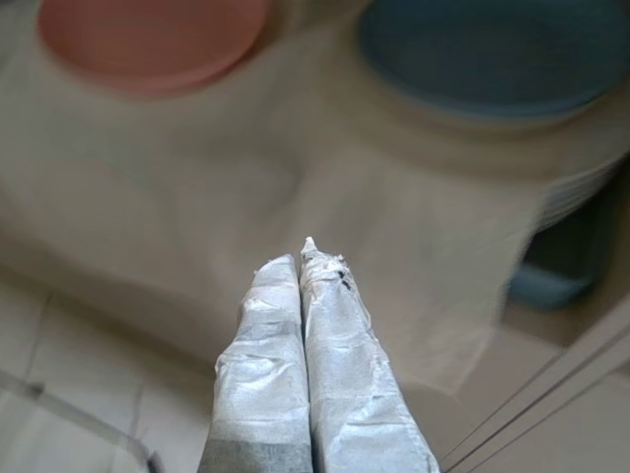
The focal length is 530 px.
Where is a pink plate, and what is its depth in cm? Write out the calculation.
Position in the image: (149, 46)
Edge pixels: (48, 47), (250, 47)
Apparent size = 250 - 48 = 202 px
Real size ≈ 17.0 cm
Distance = focal length · real size / apparent size = 530 · 17.0 / 202 = 44.6 cm
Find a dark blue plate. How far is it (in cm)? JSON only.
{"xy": [495, 58], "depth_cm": 40.7}
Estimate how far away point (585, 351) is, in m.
0.360
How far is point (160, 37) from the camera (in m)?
0.457
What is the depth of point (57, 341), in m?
0.851
